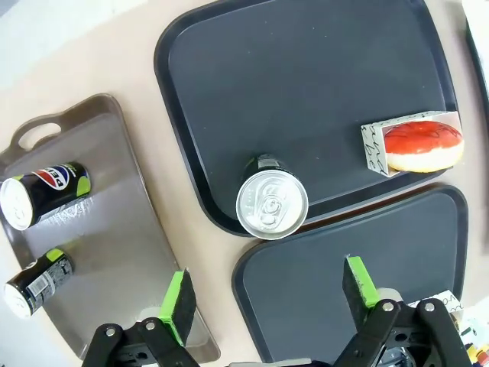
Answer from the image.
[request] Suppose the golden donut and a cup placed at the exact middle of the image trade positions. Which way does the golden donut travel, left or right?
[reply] Left.
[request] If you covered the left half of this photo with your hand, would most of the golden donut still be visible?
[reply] Yes.
